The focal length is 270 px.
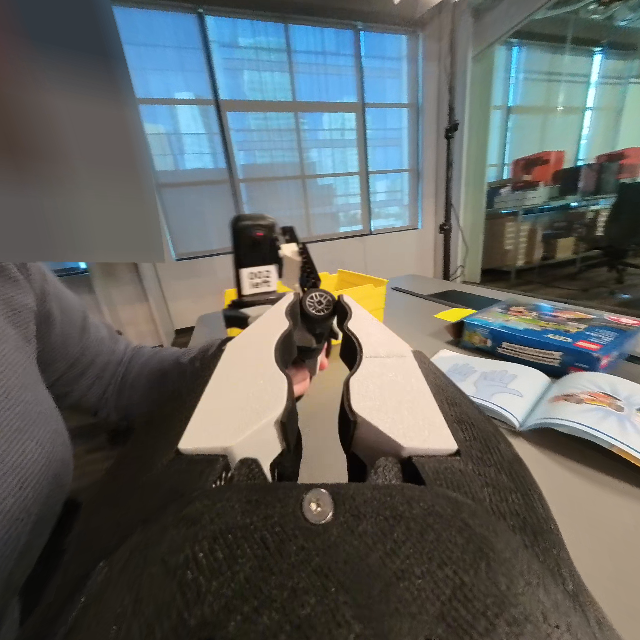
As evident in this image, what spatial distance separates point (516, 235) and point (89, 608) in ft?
13.650

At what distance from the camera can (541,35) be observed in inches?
129.22

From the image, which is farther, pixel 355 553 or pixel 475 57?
pixel 475 57

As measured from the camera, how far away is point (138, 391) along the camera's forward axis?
0.357 metres

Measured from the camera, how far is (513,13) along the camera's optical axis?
2.383 metres

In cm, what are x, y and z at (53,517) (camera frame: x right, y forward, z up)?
(-21.4, 21.6, -15.9)

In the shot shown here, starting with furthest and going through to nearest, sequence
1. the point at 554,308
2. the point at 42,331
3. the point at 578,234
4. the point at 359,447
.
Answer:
the point at 578,234 > the point at 554,308 > the point at 42,331 > the point at 359,447

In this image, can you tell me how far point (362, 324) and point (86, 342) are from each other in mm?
379

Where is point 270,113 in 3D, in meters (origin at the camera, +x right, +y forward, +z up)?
(-0.497, 2.714, 2.087)

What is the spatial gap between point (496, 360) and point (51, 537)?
57.5 centimetres

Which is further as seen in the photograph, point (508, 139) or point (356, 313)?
point (508, 139)

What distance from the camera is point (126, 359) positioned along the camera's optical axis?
37.5cm

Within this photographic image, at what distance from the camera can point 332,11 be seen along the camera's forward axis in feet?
8.442

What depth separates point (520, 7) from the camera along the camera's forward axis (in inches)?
91.68

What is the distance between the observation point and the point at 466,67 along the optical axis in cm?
272.2

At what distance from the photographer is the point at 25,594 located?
9.80 inches

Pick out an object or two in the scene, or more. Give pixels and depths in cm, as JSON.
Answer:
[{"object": "box", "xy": [547, 332], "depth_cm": 34.8}, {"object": "sleeve", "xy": [86, 346], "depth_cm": 33.2}, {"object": "open booklet", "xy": [540, 398], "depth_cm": 29.1}, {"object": "toy wheel", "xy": [317, 304], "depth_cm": 13.5}, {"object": "yellow bin", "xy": [360, 291], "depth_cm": 47.1}, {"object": "table", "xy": [410, 327], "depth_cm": 53.4}]

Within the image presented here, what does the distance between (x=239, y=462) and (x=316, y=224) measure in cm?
329.4
